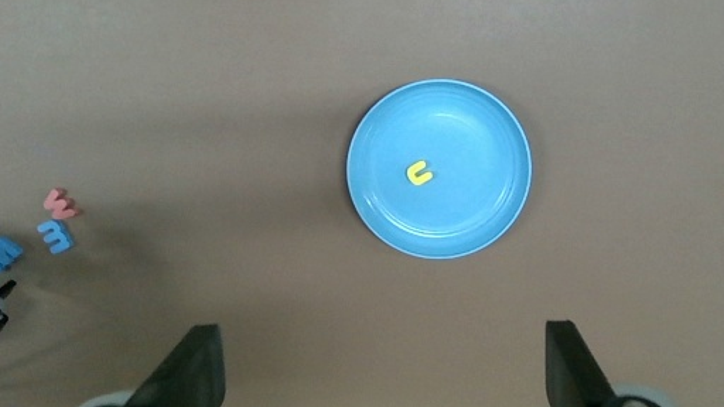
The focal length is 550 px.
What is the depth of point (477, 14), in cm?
58.4
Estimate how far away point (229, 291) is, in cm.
63.3
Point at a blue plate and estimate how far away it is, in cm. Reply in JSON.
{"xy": [439, 164], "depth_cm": 60.4}
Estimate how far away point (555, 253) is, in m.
0.629
